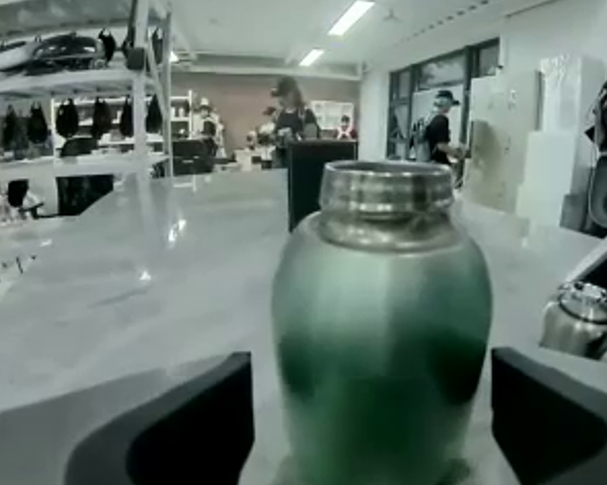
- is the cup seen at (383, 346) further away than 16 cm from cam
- no
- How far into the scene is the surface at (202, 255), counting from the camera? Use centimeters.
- 35.3 cm
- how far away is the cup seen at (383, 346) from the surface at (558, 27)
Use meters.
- 3.757 m
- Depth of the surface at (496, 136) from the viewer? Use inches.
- 104.4 in
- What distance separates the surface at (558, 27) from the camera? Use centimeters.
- 196.1 cm
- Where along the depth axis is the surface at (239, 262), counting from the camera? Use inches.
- 13.1 in
